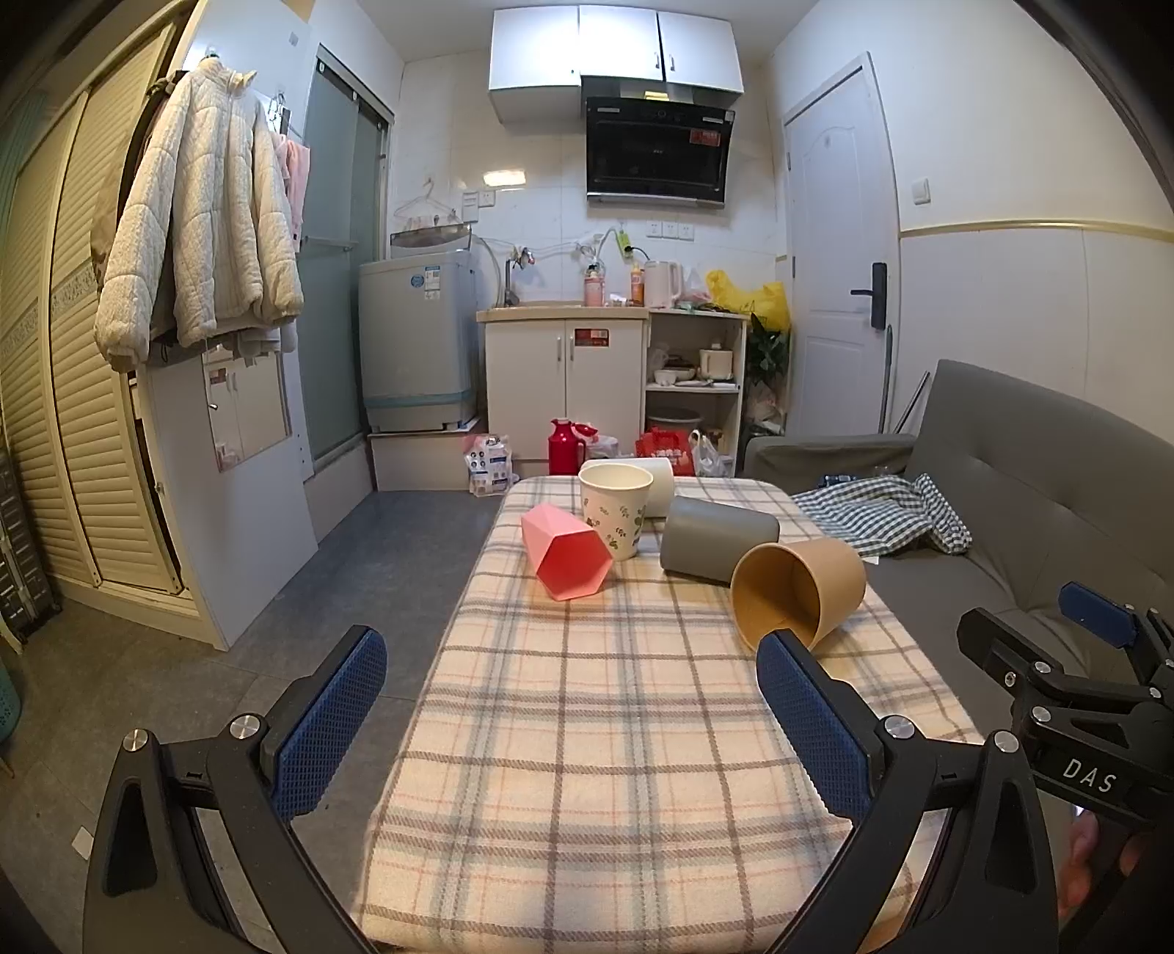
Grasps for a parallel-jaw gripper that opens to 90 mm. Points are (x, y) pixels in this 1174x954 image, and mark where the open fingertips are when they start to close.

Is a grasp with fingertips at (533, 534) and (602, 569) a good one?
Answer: No

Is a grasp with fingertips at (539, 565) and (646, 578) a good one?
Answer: No

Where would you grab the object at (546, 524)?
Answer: [[516, 547], [616, 553]]

